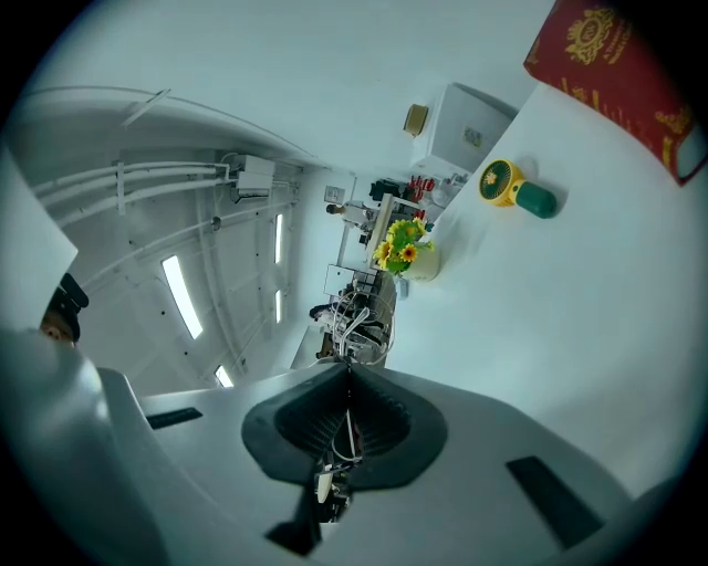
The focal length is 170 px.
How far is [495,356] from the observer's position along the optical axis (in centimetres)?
17.9

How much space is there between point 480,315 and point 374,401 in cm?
25.9

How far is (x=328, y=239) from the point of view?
486.8 cm

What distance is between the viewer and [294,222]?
15.848 ft

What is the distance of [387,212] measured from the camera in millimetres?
2124

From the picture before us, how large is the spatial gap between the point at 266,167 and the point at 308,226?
2375mm

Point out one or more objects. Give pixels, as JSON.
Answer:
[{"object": "thin wire", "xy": [350, 432]}]

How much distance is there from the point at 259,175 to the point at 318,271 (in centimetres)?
318.9

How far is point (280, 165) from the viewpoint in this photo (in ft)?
11.127

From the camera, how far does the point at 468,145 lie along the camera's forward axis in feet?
1.308

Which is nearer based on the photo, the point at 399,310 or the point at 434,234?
the point at 434,234

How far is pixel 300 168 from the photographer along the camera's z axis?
4356 mm

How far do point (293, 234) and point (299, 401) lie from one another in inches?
210.99

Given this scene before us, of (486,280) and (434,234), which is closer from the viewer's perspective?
(486,280)

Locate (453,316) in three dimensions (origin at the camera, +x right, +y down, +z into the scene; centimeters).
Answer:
(21.2, 7.5, 30.9)

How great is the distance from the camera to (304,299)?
5.340 m

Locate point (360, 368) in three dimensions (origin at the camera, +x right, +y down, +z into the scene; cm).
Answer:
(0.6, 5.5, 9.7)

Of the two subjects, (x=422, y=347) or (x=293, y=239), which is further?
(x=293, y=239)
